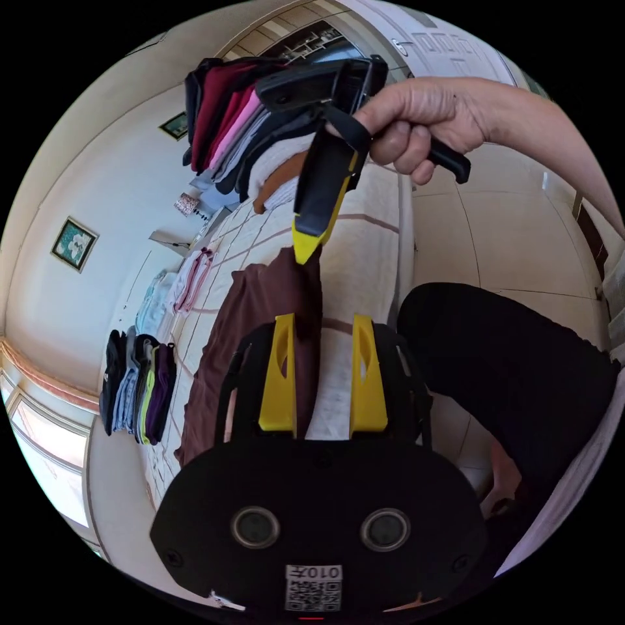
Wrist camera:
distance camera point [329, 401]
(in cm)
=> 23.5
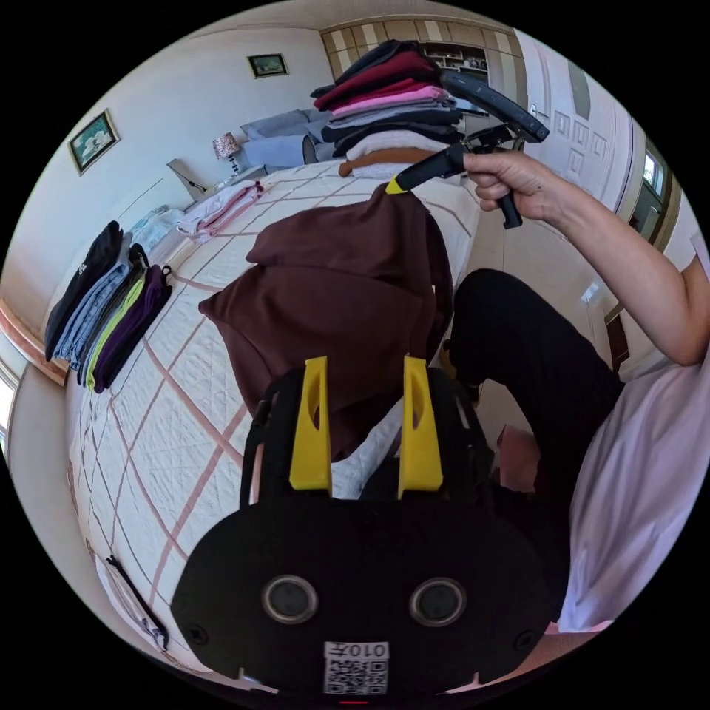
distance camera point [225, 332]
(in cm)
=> 28.5
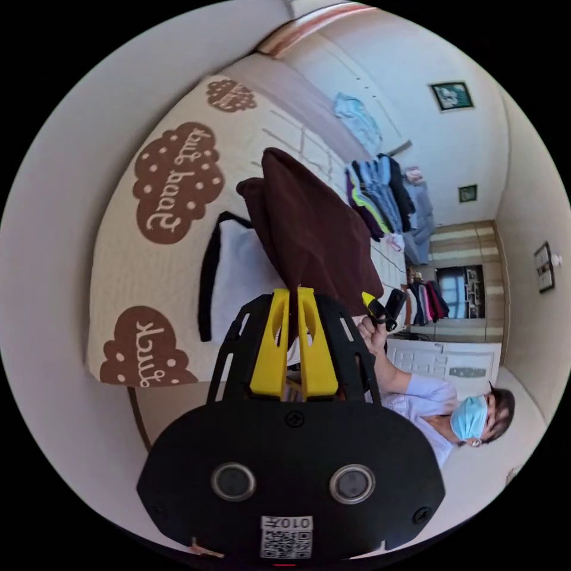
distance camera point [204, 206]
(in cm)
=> 31.0
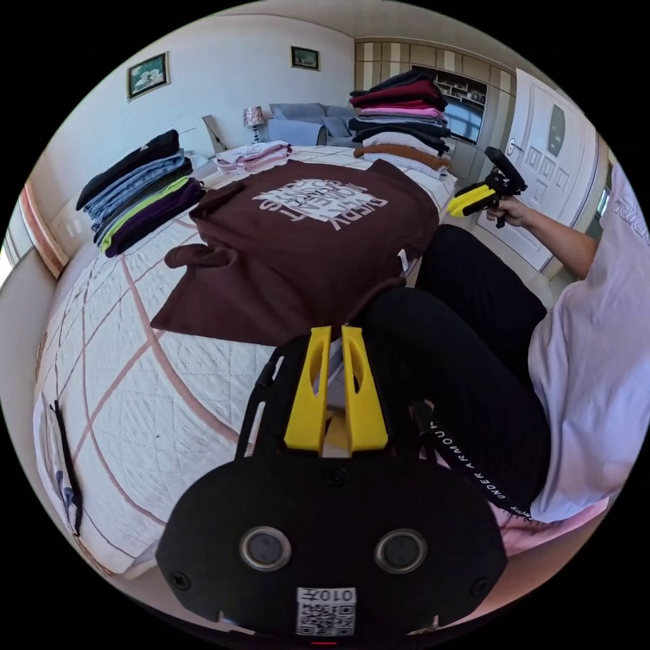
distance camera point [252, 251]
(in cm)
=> 28.6
